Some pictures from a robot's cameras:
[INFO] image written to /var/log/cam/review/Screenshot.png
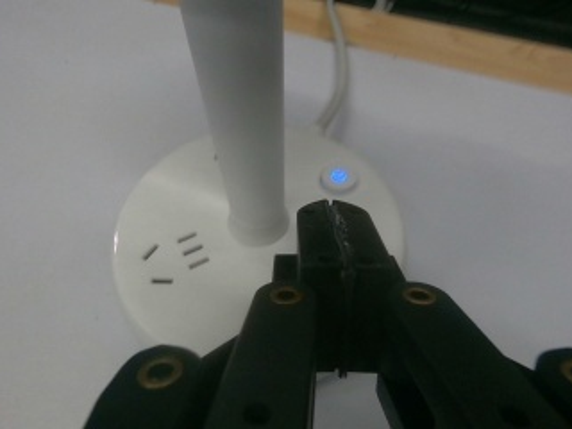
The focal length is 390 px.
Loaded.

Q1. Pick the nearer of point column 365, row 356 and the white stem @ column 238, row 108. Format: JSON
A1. {"answer": "point column 365, row 356"}

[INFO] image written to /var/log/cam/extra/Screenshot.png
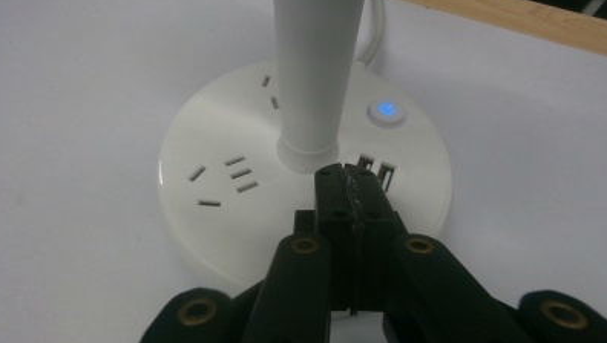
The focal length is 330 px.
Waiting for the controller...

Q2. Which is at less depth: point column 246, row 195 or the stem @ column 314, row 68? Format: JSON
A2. {"answer": "stem @ column 314, row 68"}

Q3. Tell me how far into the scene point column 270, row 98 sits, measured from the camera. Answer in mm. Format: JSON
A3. {"answer_mm": 148}

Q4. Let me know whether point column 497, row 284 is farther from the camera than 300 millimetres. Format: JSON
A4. {"answer": false}

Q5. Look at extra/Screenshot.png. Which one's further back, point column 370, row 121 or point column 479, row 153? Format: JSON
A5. {"answer": "point column 479, row 153"}

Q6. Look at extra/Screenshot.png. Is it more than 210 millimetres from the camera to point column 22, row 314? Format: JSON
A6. {"answer": false}

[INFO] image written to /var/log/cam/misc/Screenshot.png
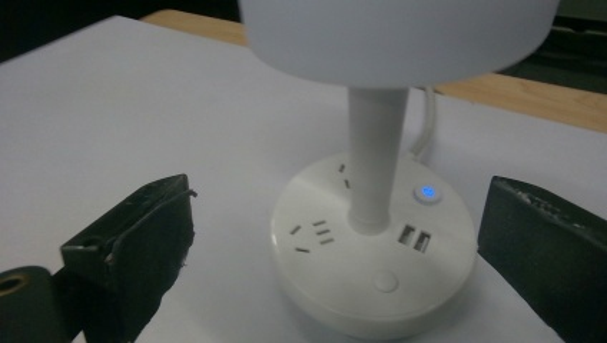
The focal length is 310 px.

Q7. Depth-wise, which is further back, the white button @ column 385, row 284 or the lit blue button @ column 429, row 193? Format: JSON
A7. {"answer": "lit blue button"}

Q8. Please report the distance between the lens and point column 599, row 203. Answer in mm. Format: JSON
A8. {"answer_mm": 210}

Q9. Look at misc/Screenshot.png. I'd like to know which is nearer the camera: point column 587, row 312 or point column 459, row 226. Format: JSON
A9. {"answer": "point column 587, row 312"}

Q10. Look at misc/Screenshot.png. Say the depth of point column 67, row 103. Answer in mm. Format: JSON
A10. {"answer_mm": 358}

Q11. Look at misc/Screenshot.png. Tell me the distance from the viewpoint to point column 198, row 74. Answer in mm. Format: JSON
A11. {"answer_mm": 376}

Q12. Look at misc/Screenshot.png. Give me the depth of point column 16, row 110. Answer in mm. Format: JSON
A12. {"answer_mm": 356}

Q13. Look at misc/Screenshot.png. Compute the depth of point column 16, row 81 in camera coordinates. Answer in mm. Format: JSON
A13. {"answer_mm": 408}

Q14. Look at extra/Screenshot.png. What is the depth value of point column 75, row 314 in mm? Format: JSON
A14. {"answer_mm": 123}

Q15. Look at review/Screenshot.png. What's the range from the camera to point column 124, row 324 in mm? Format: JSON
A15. {"answer_mm": 162}

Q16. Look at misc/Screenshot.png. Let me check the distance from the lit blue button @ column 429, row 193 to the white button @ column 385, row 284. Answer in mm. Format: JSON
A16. {"answer_mm": 65}

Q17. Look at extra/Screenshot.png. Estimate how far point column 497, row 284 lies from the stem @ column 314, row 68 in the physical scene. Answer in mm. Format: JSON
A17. {"answer_mm": 125}

